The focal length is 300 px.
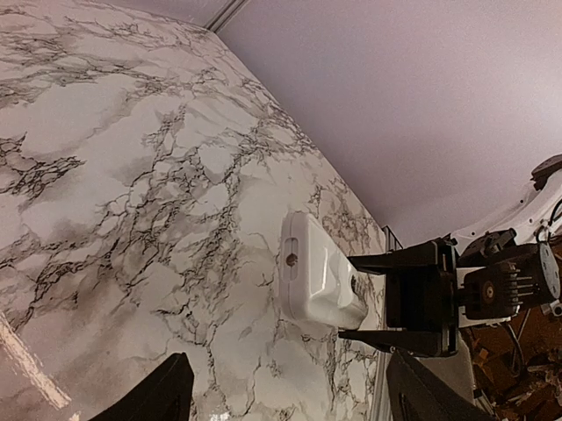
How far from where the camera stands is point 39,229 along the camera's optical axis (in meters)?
0.15

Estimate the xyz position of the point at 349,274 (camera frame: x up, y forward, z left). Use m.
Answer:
(-0.033, 0.166, -0.037)

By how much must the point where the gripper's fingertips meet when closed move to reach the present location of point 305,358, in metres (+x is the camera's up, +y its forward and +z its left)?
(-0.084, 0.173, -0.017)

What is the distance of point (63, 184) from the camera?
0.578 ft

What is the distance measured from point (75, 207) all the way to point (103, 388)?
4.92 inches

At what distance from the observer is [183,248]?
0.776 feet

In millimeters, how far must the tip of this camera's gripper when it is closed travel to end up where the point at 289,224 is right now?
61

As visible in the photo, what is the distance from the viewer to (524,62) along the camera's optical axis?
1.598ft

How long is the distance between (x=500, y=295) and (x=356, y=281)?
94 millimetres

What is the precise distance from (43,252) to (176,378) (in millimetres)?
134

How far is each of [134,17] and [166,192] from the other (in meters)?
0.39

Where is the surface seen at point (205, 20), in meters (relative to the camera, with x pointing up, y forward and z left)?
(0.510, 0.636, 0.209)

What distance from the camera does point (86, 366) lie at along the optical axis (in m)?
0.13

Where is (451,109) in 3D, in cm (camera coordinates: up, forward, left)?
(25.4, 59.6, -39.0)

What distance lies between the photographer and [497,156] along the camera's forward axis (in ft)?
1.94

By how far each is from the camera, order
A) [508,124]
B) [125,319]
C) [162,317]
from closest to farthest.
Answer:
[125,319] → [162,317] → [508,124]

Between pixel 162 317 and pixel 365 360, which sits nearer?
pixel 162 317

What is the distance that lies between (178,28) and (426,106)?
1.905 ft

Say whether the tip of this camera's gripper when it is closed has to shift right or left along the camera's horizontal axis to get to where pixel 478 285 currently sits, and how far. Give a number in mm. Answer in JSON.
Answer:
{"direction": "right", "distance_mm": 129}

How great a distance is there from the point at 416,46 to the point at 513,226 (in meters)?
0.49

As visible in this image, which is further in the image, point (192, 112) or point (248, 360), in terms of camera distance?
point (192, 112)

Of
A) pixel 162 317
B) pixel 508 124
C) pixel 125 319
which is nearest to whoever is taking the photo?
pixel 125 319

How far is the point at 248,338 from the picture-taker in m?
0.23

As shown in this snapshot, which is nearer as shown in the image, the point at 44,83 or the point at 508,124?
the point at 44,83

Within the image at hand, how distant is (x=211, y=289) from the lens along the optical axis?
0.23m

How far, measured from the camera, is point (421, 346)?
0.19m

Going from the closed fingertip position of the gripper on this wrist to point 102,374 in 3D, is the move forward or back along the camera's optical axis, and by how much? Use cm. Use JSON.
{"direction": "forward", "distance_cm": 3.9}
